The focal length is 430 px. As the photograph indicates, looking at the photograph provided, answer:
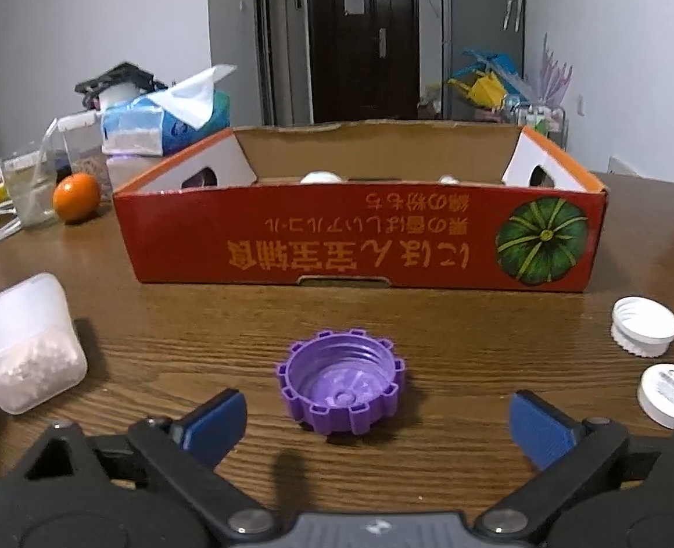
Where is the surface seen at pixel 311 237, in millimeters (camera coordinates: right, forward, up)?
(-16, 264, 22)

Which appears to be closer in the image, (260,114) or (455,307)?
(455,307)

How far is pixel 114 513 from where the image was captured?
2.06 inches

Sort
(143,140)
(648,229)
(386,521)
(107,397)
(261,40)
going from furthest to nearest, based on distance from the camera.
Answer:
1. (261,40)
2. (143,140)
3. (648,229)
4. (107,397)
5. (386,521)

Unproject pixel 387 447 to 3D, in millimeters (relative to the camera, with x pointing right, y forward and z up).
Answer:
(20, 167, -71)

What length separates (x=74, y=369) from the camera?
20.0 cm

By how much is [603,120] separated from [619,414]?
153.6cm

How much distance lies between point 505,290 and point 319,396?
5.70 inches

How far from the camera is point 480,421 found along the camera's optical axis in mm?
173

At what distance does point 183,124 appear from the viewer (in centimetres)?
42.6

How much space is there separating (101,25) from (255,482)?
3.29m

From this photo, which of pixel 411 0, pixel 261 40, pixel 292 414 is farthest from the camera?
pixel 411 0

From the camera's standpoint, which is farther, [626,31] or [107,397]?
[626,31]

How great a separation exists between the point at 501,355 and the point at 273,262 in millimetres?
151

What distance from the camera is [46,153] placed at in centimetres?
46.2

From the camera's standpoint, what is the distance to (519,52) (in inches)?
96.77

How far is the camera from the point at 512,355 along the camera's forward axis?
0.685ft

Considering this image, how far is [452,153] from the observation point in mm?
438

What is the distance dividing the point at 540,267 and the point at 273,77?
3.90 metres

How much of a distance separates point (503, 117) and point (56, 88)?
3154 millimetres

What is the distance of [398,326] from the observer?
239mm

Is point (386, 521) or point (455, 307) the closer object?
point (386, 521)

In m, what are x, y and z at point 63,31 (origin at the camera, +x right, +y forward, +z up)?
(-2.099, 2.377, 1.813)
